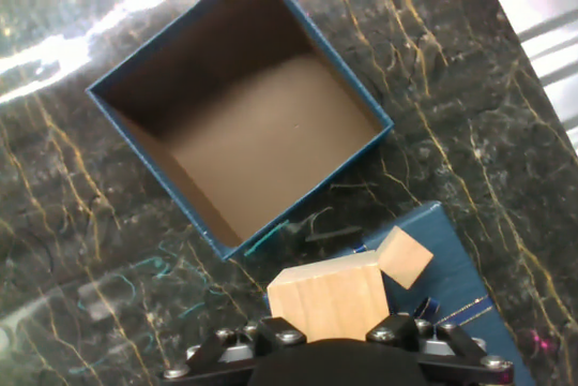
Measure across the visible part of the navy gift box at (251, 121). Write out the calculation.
True size ~ 15.6 cm
Endpoints: (172, 22), (309, 194)
Size in the image = sqrt((309 - 172)**2 + (194 - 22)**2) = 220 px
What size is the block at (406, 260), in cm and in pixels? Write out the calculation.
True size ~ 3.2 cm
Endpoints: (382, 243), (421, 272)
Size in the image = sqrt((421 - 382)**2 + (272 - 243)**2) = 49 px
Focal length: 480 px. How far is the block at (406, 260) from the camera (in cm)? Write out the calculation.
Distance = focal length * true size / size in the image = 480 * 3.2 / 49 = 31.3 cm
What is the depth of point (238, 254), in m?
0.387
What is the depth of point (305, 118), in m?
0.386
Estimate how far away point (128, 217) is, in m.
0.386
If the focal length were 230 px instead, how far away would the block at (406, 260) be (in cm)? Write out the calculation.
Distance = focal length * true size / size in the image = 230 * 3.2 / 49 = 15.0 cm
